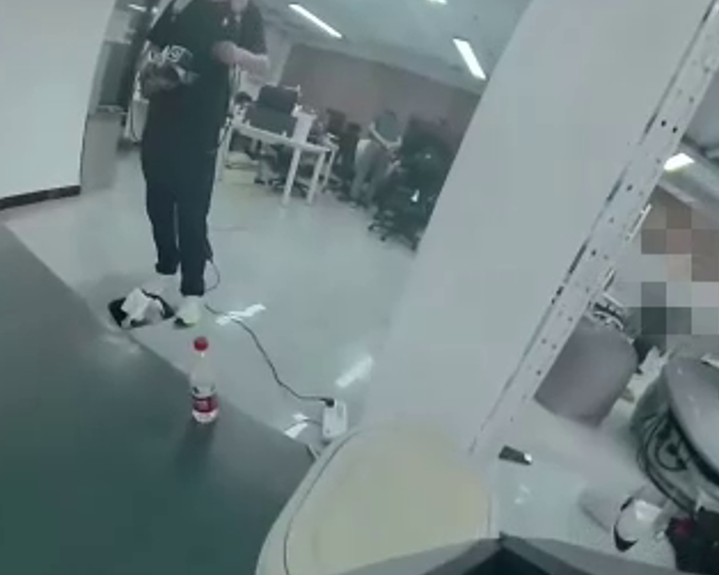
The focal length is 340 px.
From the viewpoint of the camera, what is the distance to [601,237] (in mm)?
474

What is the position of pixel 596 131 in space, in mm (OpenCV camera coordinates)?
(286, -224, 382)

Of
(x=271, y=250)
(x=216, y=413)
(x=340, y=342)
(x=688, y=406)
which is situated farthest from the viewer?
(x=271, y=250)

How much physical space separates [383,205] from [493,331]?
447.6cm

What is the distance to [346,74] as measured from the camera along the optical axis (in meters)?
4.569

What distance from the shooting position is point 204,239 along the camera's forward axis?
1.779 metres

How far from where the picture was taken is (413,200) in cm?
464.5

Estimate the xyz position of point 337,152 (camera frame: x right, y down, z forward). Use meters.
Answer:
(-0.342, -1.809, 4.887)

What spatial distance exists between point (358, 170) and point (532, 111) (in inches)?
182.50

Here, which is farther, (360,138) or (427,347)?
(360,138)

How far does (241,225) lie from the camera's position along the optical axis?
3.270 m

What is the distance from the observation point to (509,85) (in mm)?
423

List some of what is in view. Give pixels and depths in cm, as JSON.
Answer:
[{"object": "bottle", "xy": [200, 395], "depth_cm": 81.4}]

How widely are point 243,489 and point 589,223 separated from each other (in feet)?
2.670

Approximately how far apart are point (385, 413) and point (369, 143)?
463.2cm

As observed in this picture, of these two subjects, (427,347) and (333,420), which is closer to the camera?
(427,347)

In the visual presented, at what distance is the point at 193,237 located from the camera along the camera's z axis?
172.1 centimetres

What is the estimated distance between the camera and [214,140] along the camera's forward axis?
163.3cm
